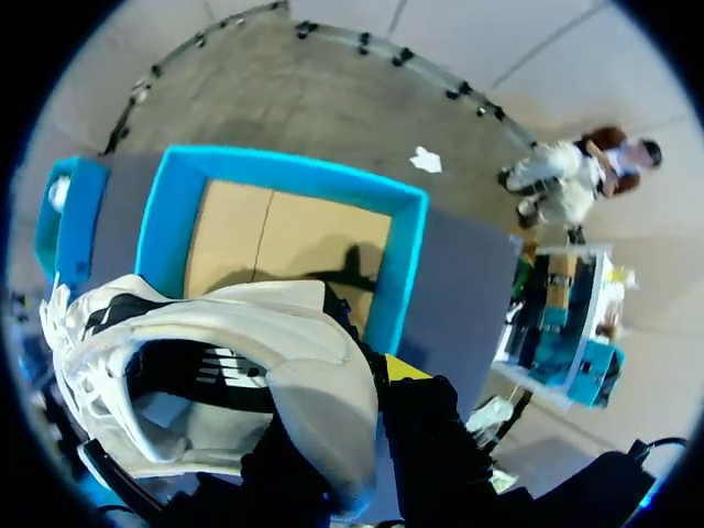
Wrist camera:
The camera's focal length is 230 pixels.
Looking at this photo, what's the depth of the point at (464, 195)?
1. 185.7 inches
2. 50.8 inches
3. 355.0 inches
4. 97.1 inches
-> 2.
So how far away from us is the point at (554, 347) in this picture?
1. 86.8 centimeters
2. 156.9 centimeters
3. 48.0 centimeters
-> 1.
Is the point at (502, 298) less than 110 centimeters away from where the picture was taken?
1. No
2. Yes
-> 2.
